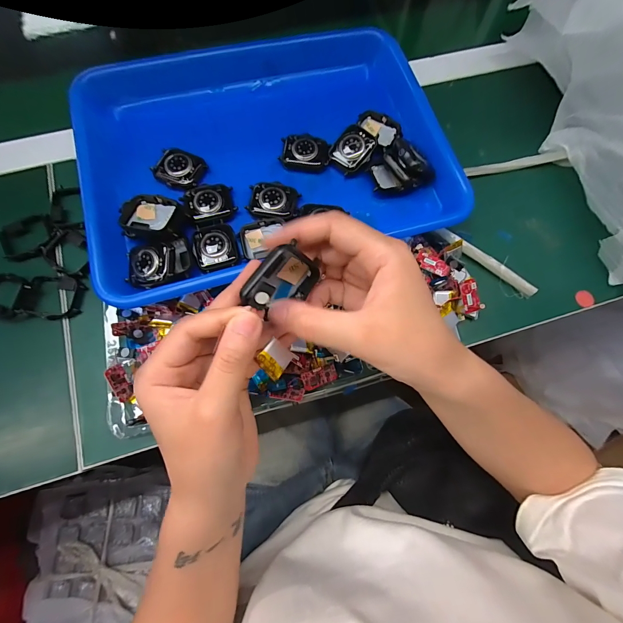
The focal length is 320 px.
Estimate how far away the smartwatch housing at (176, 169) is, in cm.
29.5
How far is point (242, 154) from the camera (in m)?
0.291
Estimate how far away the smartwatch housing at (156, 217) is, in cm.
26.8
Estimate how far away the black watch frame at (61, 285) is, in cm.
28.0
